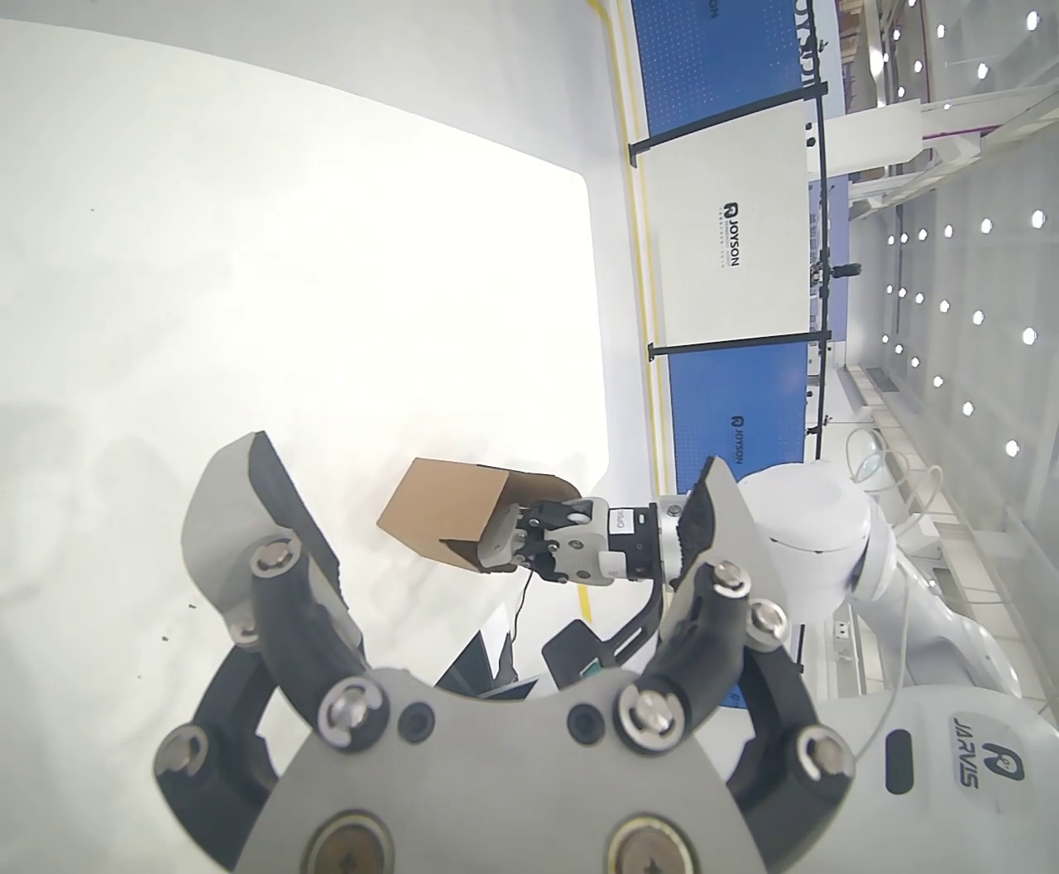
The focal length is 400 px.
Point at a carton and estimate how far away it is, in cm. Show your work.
Location: (442, 514)
Endpoints: (468, 568), (483, 466)
Apparent size = sqrt((483 - 468)**2 + (568 - 466)**2) = 103 px
True size ~ 9.1 cm
Distance from the camera = focal length * true size / apparent size = 400 * 9.1 / 103 = 35.3 cm
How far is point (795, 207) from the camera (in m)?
2.337
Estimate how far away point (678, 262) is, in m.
2.859
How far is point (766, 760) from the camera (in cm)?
6.7
